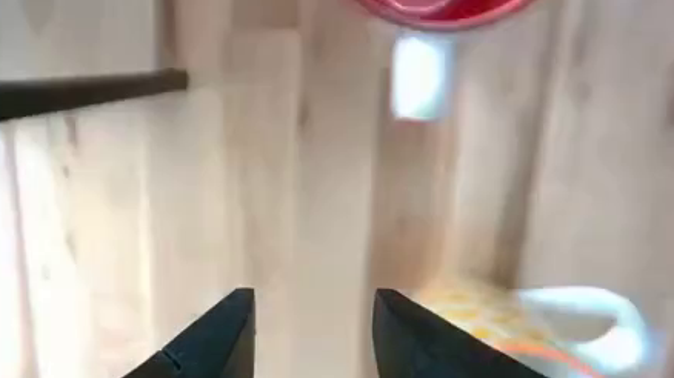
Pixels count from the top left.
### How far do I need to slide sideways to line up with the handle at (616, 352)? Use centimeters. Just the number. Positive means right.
18.6

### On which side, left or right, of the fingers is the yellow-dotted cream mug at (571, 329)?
right

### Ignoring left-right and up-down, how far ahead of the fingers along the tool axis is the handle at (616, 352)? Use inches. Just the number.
5.8

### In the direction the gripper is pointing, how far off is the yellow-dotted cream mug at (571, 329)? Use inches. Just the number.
6.0

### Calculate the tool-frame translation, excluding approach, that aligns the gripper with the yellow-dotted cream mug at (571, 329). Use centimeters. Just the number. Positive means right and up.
16.1, -9.9

